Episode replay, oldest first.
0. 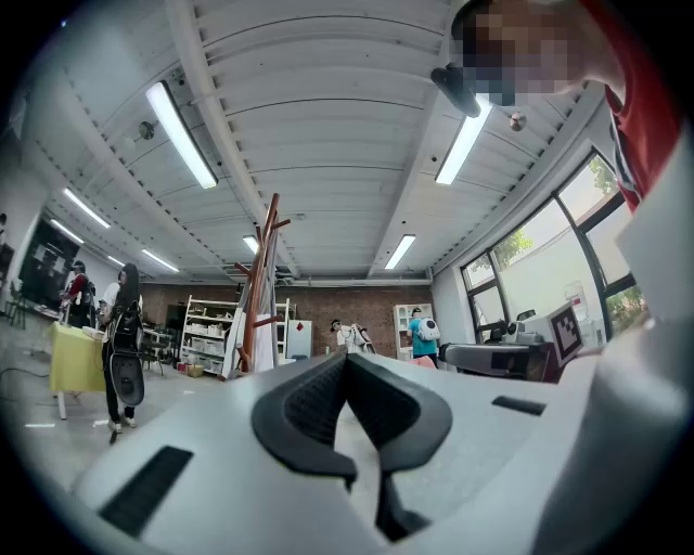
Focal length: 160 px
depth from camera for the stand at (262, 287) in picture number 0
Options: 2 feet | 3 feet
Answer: 2 feet
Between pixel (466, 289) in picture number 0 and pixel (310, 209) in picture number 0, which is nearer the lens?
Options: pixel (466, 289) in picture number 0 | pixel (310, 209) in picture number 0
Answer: pixel (310, 209) in picture number 0
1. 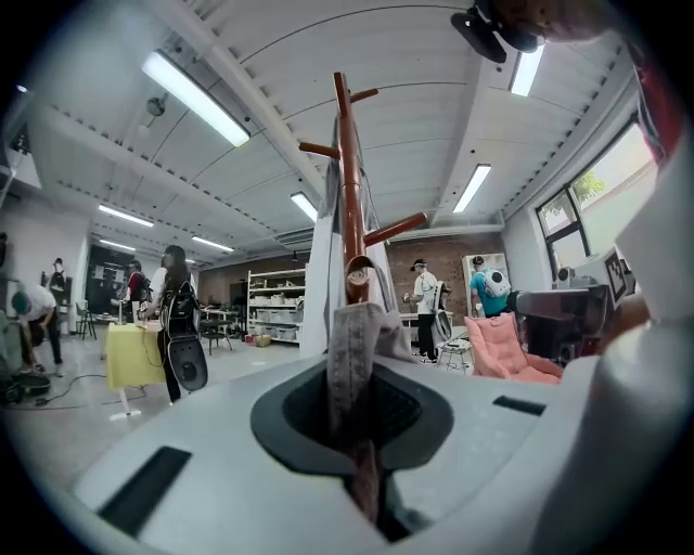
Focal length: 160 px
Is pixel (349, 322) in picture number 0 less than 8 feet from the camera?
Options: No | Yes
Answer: No
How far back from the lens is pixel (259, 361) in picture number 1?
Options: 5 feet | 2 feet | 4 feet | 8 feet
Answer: 8 feet
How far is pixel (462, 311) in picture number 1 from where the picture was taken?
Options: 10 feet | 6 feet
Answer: 10 feet
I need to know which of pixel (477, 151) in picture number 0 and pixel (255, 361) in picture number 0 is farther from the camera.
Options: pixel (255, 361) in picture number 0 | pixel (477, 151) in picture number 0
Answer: pixel (477, 151) in picture number 0
